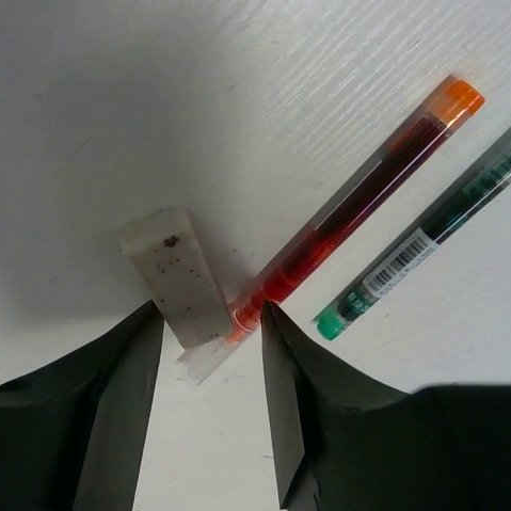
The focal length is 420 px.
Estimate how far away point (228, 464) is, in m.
0.27
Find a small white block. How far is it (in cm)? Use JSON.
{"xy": [160, 242], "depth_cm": 11.7}
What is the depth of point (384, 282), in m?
0.16
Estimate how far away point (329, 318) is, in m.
0.17
